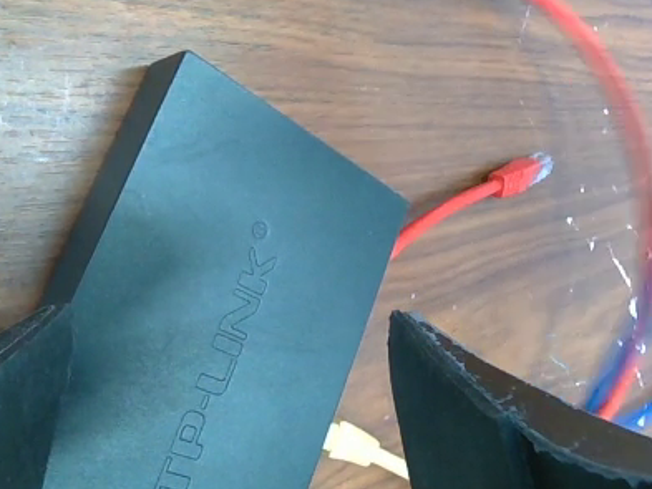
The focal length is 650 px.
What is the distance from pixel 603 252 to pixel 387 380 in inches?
6.63

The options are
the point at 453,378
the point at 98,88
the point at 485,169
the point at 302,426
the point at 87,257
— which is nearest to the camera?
the point at 453,378

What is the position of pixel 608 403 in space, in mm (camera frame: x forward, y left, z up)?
(378, -156, -88)

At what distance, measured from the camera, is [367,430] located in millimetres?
263

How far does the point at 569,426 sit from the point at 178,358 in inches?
4.61

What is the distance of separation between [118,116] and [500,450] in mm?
149

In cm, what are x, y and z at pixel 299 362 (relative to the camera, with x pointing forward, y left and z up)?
(20.6, 0.9, -3.7)

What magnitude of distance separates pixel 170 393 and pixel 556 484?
0.128 metres

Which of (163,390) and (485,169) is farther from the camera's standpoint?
(485,169)

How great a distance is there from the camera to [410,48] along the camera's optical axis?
0.265 m

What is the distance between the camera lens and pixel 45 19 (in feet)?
0.570

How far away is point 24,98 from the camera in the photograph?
0.172 meters

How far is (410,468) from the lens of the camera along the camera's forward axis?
0.423 ft

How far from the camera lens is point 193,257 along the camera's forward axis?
7.07 inches

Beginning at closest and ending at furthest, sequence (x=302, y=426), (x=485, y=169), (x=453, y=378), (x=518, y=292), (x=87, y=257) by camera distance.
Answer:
(x=453, y=378)
(x=87, y=257)
(x=302, y=426)
(x=485, y=169)
(x=518, y=292)

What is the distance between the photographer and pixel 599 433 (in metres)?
0.084

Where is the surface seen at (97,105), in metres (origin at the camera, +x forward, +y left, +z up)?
(0.185, 0.068, 0.041)

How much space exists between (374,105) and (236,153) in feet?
0.284

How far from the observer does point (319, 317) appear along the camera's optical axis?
21.0cm

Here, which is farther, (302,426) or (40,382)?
(302,426)

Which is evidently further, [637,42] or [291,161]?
[637,42]

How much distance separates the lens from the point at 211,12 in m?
0.207

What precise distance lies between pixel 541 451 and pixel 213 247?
0.405ft
